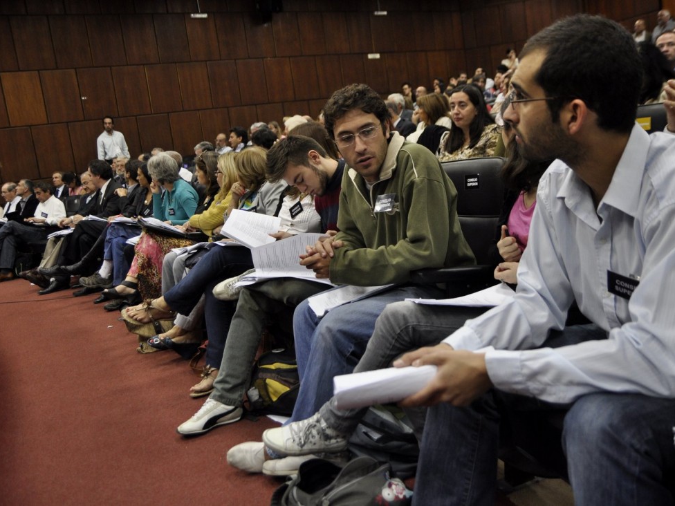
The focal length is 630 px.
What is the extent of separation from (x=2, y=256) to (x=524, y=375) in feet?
24.5

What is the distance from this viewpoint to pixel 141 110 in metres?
10.1

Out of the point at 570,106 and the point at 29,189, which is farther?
the point at 29,189

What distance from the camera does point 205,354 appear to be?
3009mm

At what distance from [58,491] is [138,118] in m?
8.87

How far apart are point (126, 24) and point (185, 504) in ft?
31.6

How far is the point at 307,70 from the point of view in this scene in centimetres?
1162

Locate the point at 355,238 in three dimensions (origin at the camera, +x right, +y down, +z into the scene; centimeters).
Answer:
(6, -5, 213)

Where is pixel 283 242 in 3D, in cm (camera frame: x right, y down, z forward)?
(-19, -4, 222)

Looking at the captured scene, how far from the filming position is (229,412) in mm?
2316

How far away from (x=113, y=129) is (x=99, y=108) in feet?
1.39

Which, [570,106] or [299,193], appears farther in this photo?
[299,193]

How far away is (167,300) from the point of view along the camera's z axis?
2.89 meters

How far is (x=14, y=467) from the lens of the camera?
2299 millimetres

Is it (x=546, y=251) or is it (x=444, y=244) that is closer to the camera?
(x=546, y=251)

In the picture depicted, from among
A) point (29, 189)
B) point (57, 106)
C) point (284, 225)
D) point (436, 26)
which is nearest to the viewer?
point (284, 225)

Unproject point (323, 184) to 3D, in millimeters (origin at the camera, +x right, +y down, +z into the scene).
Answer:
(-56, -274, 2498)

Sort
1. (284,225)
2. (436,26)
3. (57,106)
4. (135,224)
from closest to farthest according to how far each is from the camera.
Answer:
(284,225) → (135,224) → (57,106) → (436,26)

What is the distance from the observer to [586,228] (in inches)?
46.3

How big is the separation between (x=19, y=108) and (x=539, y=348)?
980 centimetres

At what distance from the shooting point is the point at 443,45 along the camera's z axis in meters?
13.3

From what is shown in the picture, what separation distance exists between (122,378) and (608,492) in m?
2.63

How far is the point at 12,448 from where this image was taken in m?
2.47
